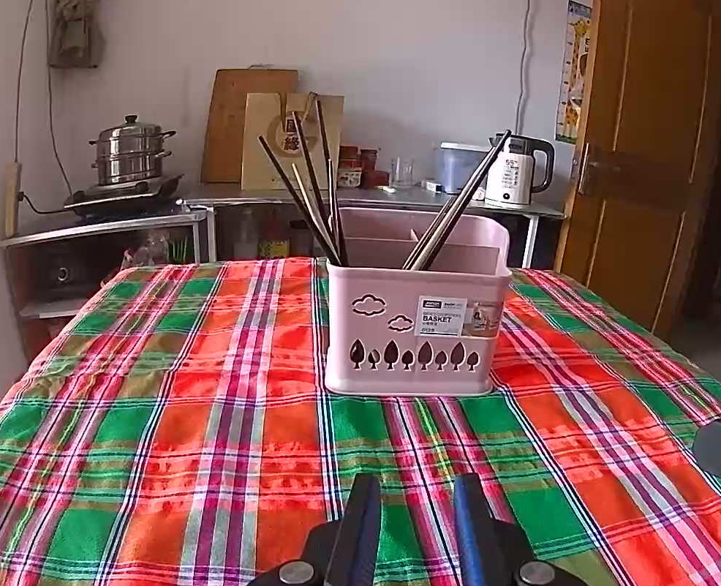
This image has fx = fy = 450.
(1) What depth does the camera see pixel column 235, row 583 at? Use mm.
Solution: 193mm
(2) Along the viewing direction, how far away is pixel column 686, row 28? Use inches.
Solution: 47.9in
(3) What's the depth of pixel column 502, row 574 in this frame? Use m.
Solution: 0.069m
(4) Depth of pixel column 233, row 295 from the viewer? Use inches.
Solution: 22.8in
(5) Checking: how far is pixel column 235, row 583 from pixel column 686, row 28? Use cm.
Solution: 209.2cm
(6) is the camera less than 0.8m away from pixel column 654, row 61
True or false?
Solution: false
